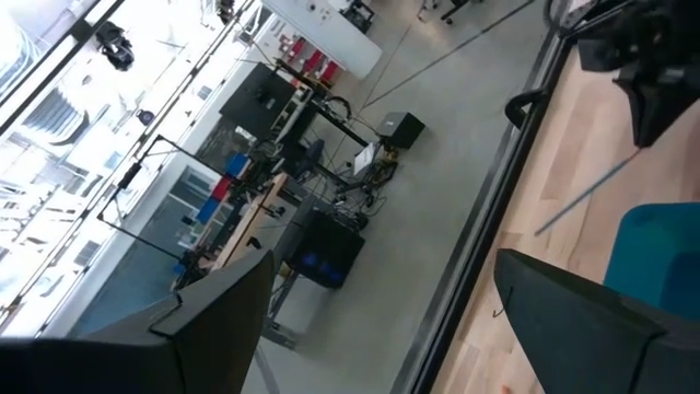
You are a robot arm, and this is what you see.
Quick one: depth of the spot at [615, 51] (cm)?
Roughly 32.5cm.
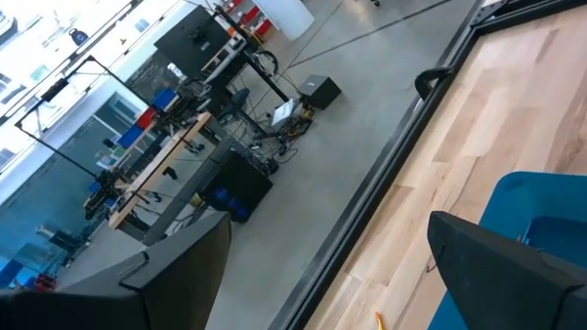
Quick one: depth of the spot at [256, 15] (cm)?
Roughly 525.3cm.
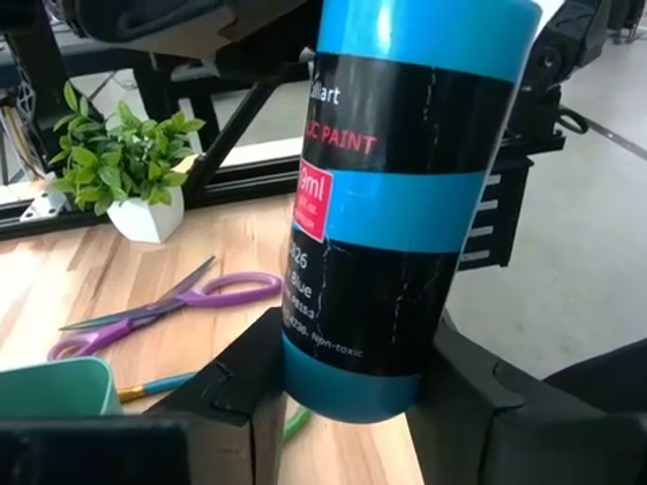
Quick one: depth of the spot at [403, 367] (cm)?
Roughly 8.2cm.
